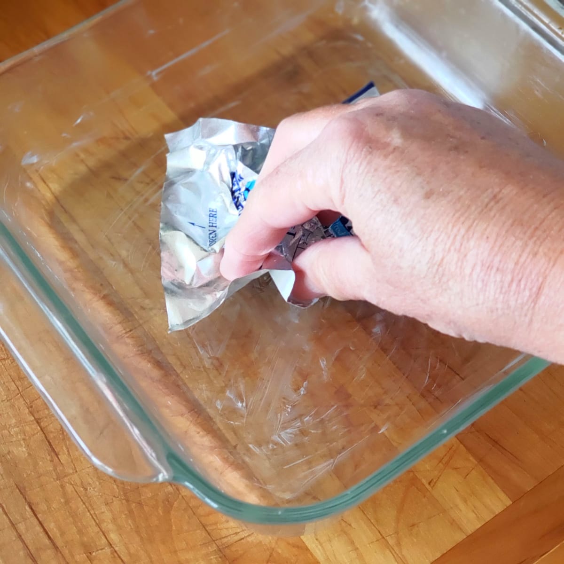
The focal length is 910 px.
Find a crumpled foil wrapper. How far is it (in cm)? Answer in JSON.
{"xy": [214, 213], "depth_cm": 41.5}
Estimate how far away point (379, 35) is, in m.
0.478
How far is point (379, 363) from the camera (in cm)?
40.9
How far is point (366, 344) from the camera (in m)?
0.413
